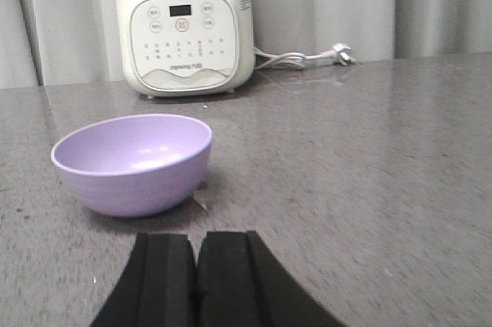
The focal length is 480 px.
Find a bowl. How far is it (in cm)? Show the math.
Position in the image: (150, 178)
Edges: (59, 174), (208, 157)
Apparent size = sqrt((208 - 59)^2 + (174 - 157)^2) = 150 px
True size: about 11.6 cm
Depth = focal length * true size / apparent size = 480 * 11.6 / 150 = 37.1 cm
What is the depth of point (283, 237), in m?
0.35
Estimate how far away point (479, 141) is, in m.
0.48
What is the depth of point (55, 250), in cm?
36.7
